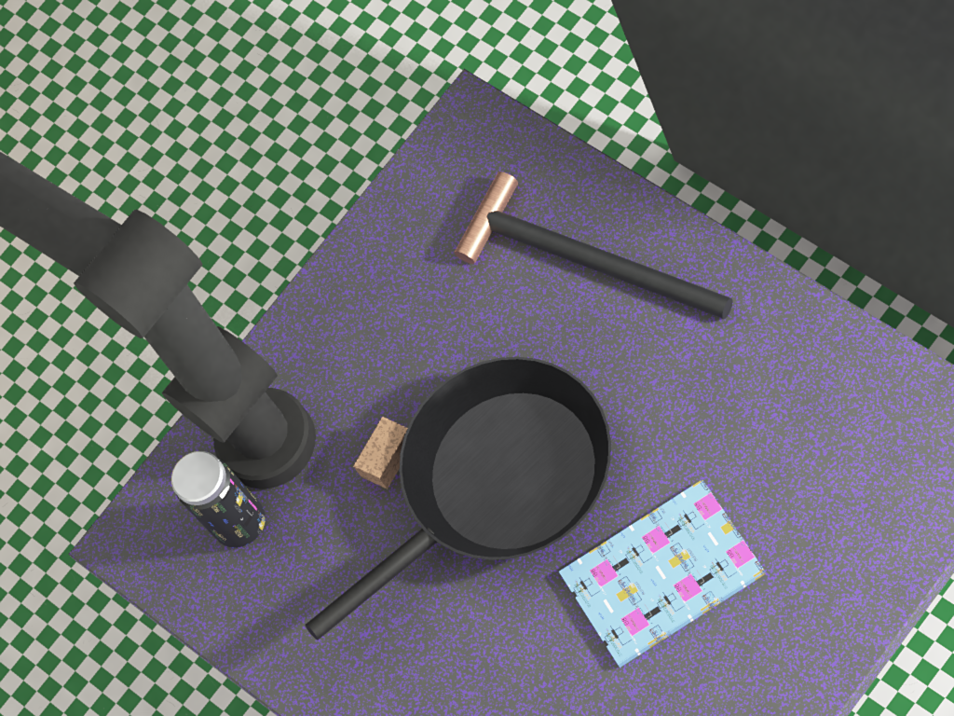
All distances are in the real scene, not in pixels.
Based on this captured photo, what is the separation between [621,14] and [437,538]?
0.86 m

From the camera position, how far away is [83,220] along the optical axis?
9.101 ft

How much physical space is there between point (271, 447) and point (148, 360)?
933mm

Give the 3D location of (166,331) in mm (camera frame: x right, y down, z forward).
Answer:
(-312, -27, 2807)

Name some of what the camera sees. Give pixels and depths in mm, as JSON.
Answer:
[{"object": "book", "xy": [661, 572], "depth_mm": 3010}, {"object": "jar", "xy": [218, 499], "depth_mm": 3042}]

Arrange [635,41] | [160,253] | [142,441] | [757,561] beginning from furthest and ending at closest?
[142,441], [635,41], [757,561], [160,253]

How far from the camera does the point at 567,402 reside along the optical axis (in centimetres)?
311.8

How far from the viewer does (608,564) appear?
119.26 inches

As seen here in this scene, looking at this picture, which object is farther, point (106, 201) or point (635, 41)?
point (106, 201)

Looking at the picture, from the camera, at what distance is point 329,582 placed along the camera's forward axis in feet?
10.22

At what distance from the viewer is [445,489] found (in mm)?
3120

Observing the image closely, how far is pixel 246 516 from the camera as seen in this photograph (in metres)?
3.11

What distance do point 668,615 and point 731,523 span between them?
4.81 inches

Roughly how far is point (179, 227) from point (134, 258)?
1.42m

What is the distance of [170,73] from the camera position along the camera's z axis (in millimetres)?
4231

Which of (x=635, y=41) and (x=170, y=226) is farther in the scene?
(x=170, y=226)

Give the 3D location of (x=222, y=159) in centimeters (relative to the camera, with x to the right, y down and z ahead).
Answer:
(-37.8, -29.4, 414.6)

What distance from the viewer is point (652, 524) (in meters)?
3.04
